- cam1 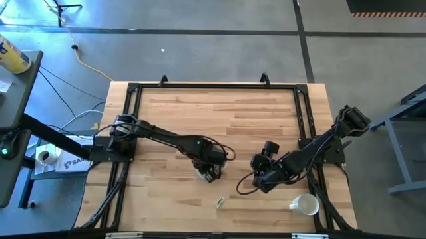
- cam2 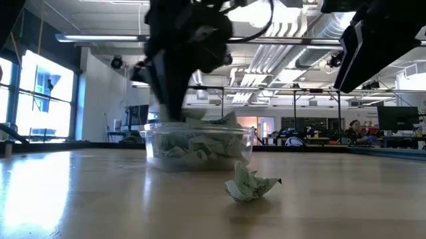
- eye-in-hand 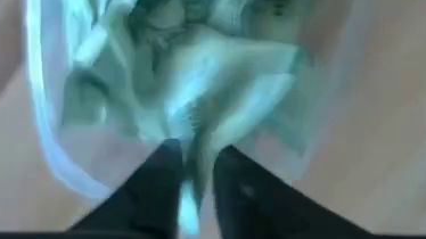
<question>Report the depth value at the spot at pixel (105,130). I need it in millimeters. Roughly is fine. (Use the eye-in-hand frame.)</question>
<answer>162 mm.</answer>
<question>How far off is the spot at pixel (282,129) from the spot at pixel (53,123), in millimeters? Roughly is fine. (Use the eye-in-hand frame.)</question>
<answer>107 mm.</answer>
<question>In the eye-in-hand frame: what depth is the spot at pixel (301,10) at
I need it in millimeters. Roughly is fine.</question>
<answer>158 mm.</answer>
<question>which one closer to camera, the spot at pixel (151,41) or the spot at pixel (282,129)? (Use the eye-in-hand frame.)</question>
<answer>The spot at pixel (151,41).</answer>
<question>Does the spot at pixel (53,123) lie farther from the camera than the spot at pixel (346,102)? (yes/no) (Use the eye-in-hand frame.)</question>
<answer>No.</answer>
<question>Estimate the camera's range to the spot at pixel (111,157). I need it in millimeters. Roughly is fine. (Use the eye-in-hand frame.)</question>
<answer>168 mm.</answer>
